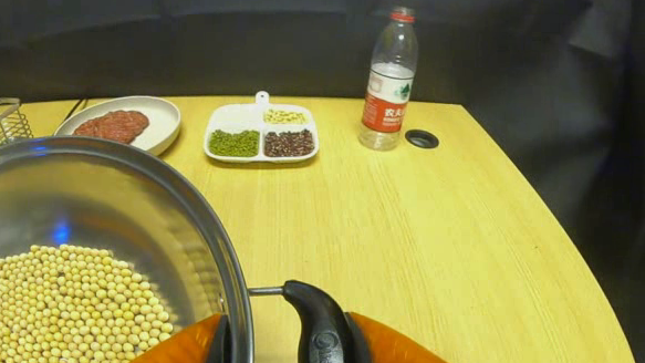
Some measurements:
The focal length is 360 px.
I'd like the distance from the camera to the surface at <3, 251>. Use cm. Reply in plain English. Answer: The surface at <3, 251> has a depth from the camera of 18.2 cm.
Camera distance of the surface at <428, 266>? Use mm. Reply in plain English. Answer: Along the camera's viewing axis, the surface at <428, 266> is 343 mm out.
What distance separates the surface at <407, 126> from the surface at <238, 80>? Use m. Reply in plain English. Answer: The Euclidean distance from the surface at <407, 126> to the surface at <238, 80> measures 0.307 m.
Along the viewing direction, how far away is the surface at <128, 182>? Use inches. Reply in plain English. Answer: The surface at <128, 182> sits 7.6 in from the camera.
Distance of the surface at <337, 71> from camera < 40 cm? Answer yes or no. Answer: no
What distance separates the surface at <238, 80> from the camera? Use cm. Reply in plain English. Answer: From the lens, the surface at <238, 80> is about 59.2 cm away.
